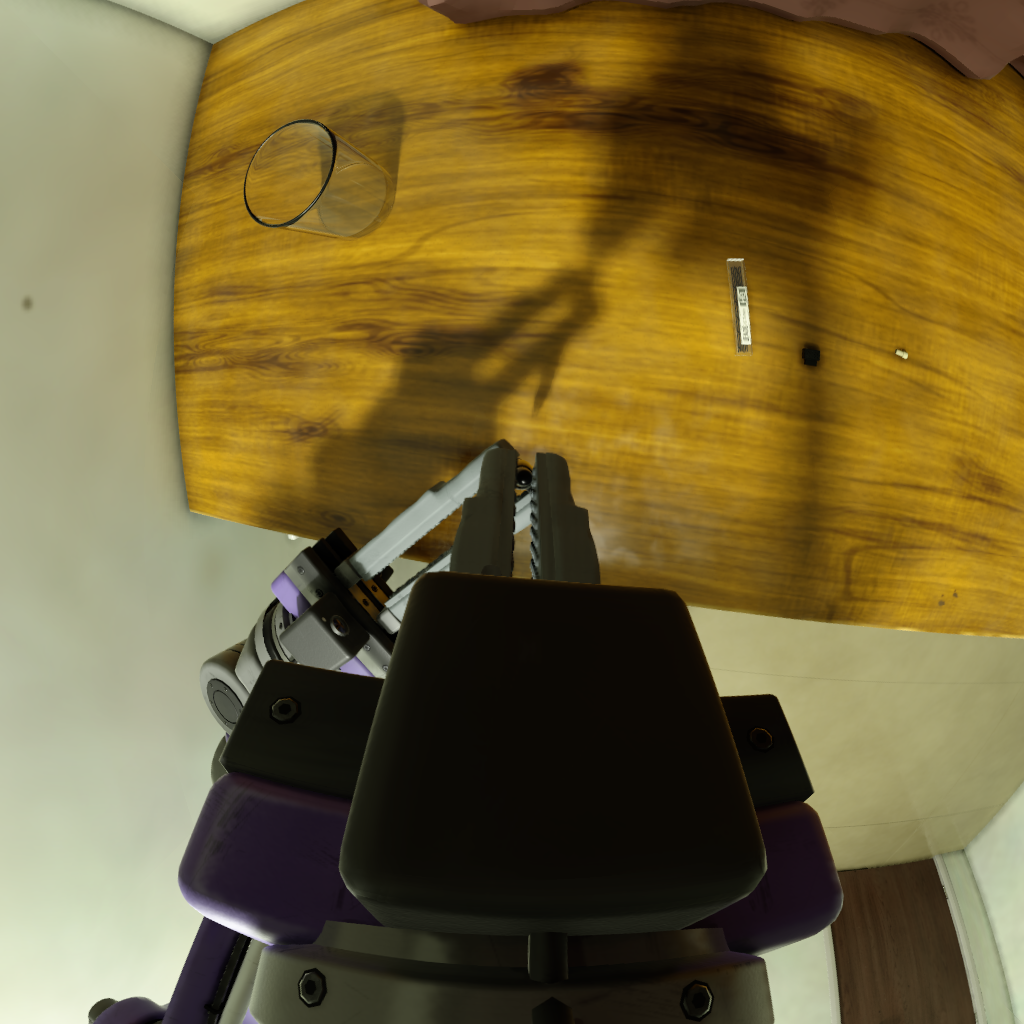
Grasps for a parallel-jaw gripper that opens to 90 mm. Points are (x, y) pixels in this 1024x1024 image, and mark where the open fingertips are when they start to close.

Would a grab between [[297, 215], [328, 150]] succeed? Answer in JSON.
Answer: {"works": false, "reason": "too_narrow"}

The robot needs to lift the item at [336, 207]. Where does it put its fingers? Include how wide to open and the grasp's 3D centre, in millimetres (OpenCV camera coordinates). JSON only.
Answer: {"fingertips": [[285, 238], [343, 128]], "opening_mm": 90, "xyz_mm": [-139, -230, 250]}

